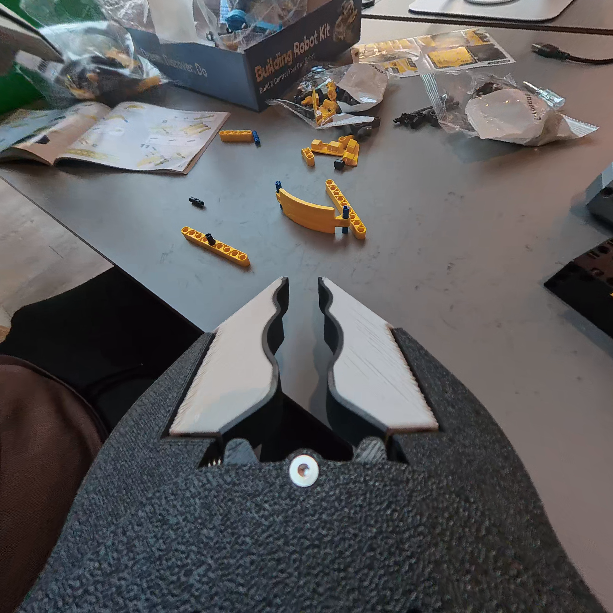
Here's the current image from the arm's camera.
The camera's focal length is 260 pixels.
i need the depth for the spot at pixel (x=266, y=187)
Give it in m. 0.248
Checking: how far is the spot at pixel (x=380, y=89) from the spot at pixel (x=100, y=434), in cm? 43.4
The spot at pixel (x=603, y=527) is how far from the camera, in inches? 4.3
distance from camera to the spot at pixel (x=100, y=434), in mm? 229
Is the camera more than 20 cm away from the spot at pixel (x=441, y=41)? yes
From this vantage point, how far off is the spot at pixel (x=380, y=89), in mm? 273
